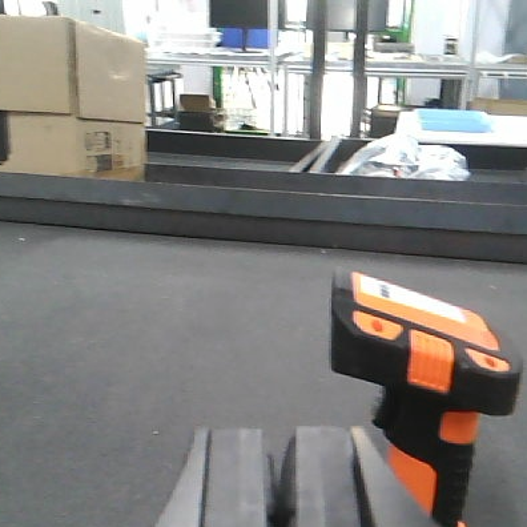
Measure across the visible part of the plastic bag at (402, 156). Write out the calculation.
Real size ~ 27.1 cm
Edges: (355, 154), (464, 159)
Size in the image = sqrt((464 - 355)**2 + (159 - 154)**2) = 109 px
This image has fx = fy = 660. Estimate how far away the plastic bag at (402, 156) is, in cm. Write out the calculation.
Depth = focal length * real size / size in the image = 660 * 27.1 / 109 = 164.1 cm
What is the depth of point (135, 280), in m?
0.825
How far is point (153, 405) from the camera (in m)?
0.566
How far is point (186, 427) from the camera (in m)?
0.535
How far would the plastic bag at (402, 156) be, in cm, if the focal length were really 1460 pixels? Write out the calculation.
Depth = focal length * real size / size in the image = 1460 * 27.1 / 109 = 363.0 cm
